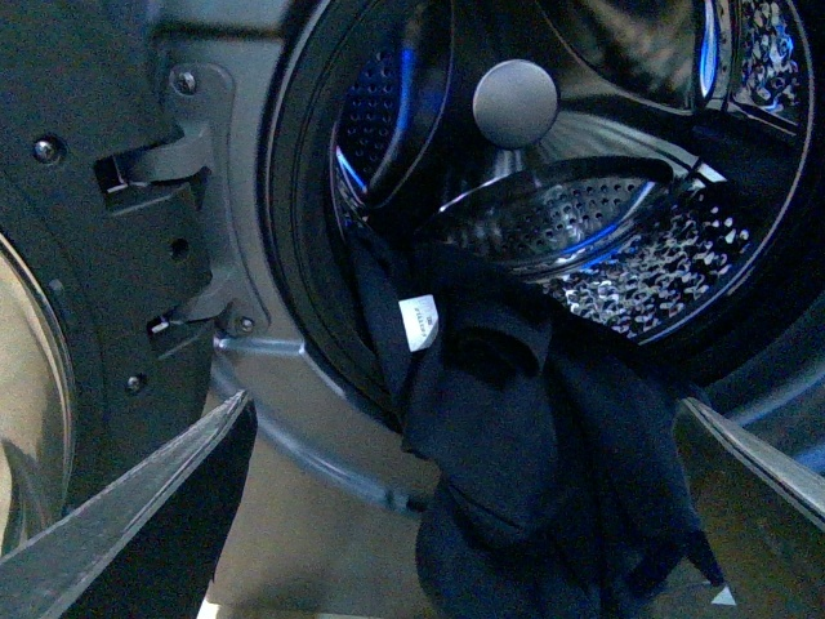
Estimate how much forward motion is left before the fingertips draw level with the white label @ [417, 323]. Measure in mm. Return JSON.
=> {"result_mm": 227}
